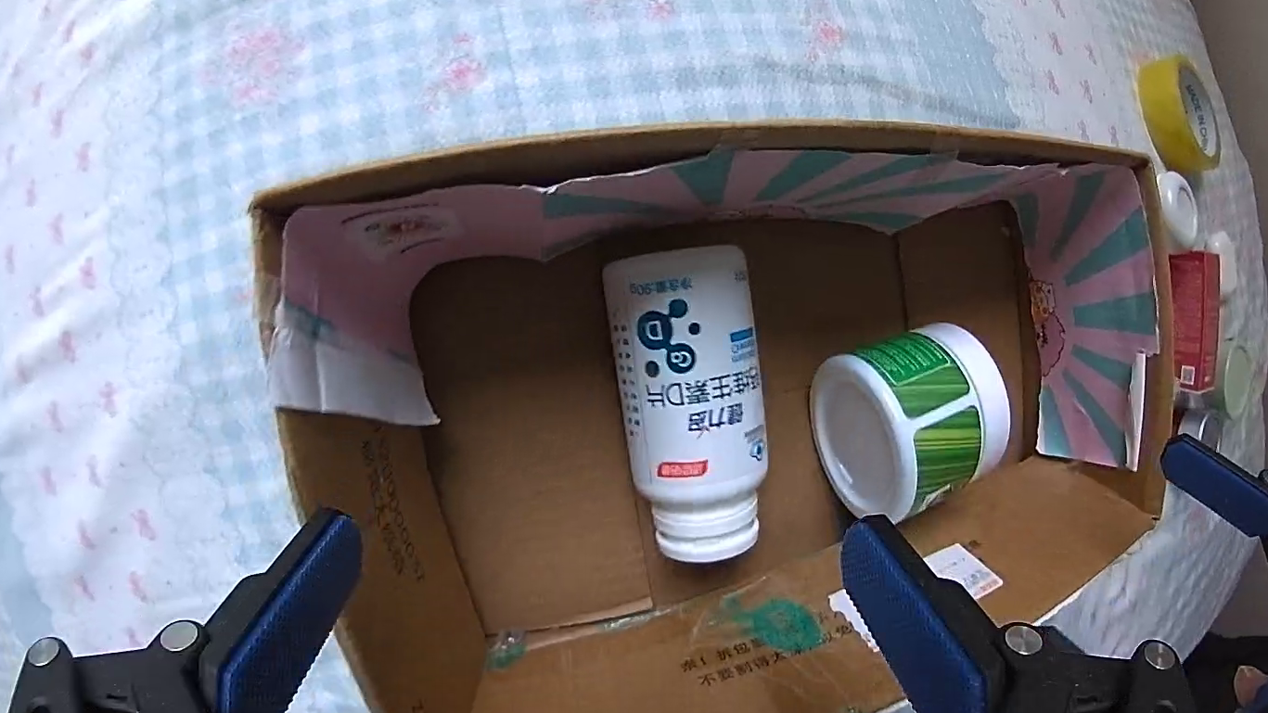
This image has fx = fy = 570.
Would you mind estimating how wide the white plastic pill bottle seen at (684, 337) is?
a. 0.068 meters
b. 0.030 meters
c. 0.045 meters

c

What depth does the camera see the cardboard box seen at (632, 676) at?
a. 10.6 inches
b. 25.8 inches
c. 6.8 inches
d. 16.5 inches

c

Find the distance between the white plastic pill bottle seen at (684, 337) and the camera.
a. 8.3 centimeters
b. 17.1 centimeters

b

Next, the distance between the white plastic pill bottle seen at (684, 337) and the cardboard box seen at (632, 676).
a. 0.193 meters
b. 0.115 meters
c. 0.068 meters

b

